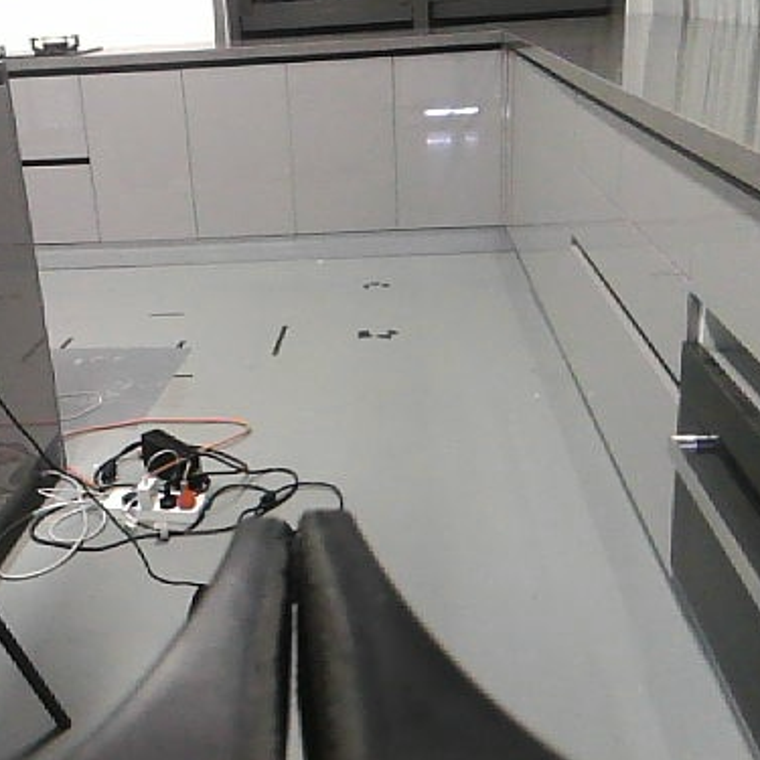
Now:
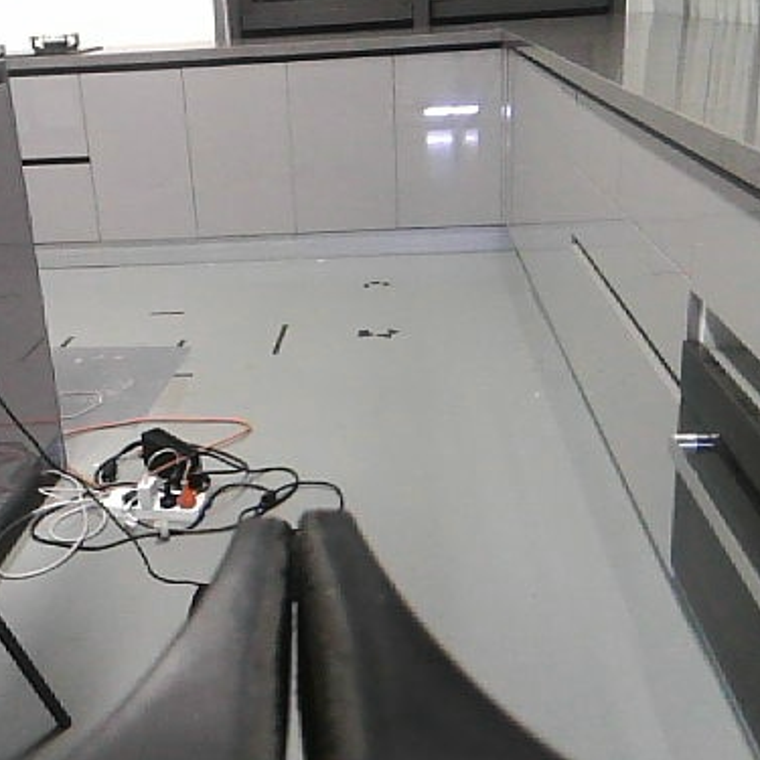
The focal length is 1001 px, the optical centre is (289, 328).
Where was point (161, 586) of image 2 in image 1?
[160, 587]
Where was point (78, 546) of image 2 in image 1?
[77, 546]
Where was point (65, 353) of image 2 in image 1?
[65, 354]
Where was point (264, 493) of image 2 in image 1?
[264, 494]
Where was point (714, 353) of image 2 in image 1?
[713, 354]
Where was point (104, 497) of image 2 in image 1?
[103, 498]
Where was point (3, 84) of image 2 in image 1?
[3, 85]
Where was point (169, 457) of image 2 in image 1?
[168, 457]
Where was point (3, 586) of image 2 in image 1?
[2, 587]
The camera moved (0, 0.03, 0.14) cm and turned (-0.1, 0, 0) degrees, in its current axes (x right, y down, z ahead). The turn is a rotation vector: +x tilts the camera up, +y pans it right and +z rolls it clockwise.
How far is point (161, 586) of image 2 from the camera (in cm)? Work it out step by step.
Match in image 1: (160, 587)
Lens distortion: small
Without the rotation = (160, 587) rotated by (0.1, 0, 0) degrees = (160, 585)
Parallax in x = 160 - 161 = -1 px, too small to triangulate
Depth ≈ 187.1 cm
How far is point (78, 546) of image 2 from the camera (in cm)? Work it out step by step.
Match in image 1: (77, 546)
Lens distortion: small
Without the rotation = (77, 546) rotated by (0.1, 0, 0) degrees = (77, 544)
Parallax in y = 544 - 546 = -2 px, too small to triangulate
Depth ≈ 202.8 cm
